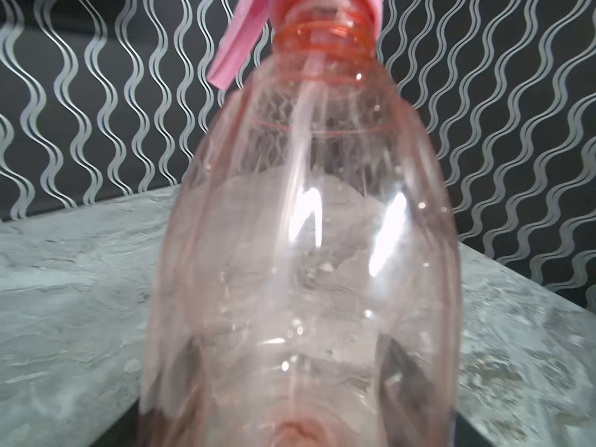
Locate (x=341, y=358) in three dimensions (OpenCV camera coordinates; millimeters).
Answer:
(14, 40, 82)

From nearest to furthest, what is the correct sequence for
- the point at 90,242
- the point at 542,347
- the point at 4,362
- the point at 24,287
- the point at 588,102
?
the point at 4,362
the point at 24,287
the point at 90,242
the point at 542,347
the point at 588,102

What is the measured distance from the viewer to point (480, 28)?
0.427 metres

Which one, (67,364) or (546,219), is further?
(546,219)

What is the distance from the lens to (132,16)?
1.053 feet

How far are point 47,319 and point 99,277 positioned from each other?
0.055m

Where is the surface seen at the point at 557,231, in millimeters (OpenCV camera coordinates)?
(453, 13, 445)

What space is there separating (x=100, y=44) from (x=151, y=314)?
330mm

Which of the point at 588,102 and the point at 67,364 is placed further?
the point at 588,102

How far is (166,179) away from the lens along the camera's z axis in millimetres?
450

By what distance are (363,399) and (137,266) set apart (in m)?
0.320

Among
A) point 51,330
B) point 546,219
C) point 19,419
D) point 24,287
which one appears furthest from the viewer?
point 546,219

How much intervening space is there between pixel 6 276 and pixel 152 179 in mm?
221

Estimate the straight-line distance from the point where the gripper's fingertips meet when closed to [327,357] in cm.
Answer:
2.9

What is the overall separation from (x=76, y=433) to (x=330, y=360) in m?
0.204

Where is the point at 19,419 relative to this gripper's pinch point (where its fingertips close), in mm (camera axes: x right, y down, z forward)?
(-199, 86, 85)

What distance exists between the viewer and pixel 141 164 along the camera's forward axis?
0.412m

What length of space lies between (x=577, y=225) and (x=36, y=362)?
72.6 centimetres

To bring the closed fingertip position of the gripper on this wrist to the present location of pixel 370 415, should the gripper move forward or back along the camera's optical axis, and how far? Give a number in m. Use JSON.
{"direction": "back", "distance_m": 0.035}

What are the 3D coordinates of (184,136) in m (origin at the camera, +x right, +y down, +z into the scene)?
(-0.203, -0.146, 0.439)

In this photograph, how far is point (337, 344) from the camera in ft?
0.506

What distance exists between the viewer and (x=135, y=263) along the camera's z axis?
307 mm

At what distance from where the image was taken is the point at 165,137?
16.50 inches

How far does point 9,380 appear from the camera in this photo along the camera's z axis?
198 millimetres

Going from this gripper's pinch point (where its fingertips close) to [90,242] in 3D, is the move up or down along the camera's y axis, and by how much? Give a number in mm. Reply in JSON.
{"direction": "up", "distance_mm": 23}

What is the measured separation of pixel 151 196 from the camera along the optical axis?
42.0 centimetres

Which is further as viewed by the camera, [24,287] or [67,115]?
[67,115]
